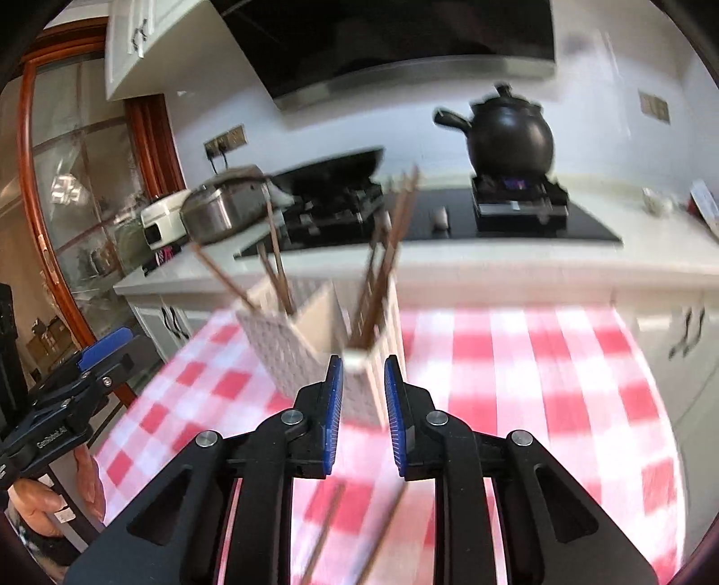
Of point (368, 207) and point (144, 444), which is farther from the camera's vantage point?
point (368, 207)

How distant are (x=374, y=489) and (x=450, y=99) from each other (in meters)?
0.974

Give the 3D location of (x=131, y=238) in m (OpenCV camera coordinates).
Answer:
(-1.218, -0.312, 1.072)

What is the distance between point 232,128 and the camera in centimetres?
92.9

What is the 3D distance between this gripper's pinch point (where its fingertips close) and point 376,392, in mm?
121

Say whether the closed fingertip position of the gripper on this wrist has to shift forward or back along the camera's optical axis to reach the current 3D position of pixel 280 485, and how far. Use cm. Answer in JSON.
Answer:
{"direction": "back", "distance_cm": 7.6}

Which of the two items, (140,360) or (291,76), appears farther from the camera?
(291,76)

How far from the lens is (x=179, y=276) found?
608mm

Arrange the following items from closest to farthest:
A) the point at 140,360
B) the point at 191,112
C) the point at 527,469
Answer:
1. the point at 527,469
2. the point at 140,360
3. the point at 191,112

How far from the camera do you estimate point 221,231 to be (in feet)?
2.588

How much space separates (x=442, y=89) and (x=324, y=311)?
2.744ft

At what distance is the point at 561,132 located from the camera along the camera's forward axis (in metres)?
0.608

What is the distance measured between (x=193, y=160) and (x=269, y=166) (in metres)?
0.492

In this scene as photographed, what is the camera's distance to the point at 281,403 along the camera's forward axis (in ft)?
1.088

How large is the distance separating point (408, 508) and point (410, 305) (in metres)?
0.309

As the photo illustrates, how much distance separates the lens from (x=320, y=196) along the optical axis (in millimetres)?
636

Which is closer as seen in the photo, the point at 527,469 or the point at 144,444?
the point at 527,469

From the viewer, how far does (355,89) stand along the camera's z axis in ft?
2.447

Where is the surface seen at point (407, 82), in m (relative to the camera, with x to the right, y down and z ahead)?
(0.149, -0.696, 0.690)

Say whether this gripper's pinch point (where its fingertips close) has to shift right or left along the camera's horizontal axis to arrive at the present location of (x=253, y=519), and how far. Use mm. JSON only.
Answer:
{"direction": "left", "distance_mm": 24}

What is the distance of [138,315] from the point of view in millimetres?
894

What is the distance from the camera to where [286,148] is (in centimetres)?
93.3

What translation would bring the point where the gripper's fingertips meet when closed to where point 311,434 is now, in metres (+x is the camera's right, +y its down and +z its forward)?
(-0.016, 0.004, -0.055)

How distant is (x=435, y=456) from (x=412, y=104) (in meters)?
0.955

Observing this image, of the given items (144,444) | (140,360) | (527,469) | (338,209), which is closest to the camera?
(527,469)

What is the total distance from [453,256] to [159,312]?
3.058ft

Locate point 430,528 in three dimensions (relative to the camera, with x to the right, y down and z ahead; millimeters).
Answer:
(59, 195, 170)
